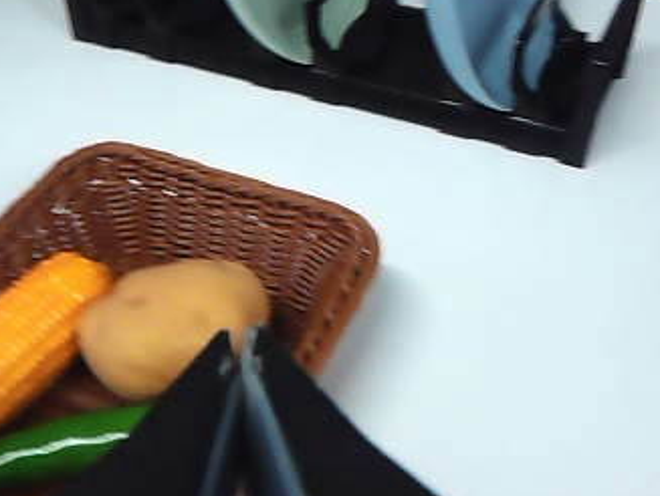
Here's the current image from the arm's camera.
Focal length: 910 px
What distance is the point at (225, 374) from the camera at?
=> 11.2 centimetres
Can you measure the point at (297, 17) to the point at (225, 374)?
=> 54.6 centimetres
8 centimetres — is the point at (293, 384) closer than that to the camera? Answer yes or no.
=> no
